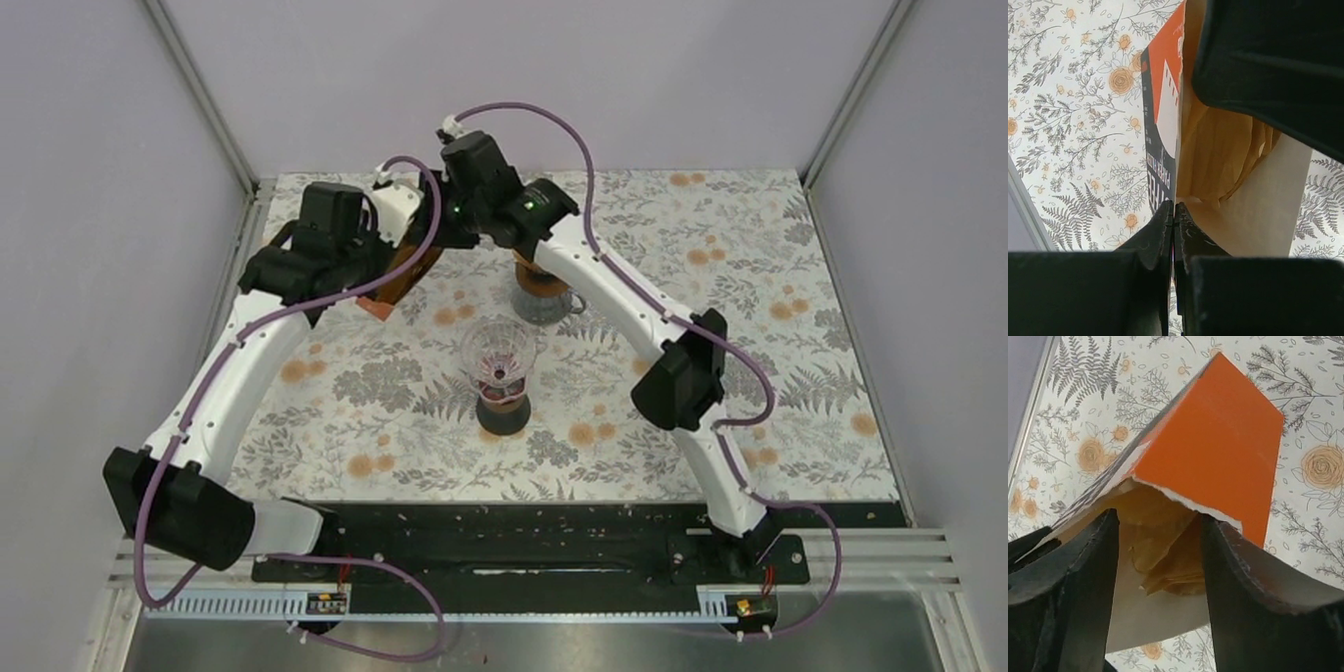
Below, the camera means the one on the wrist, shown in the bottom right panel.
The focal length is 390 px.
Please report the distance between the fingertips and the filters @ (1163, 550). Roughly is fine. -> 0.03 meters
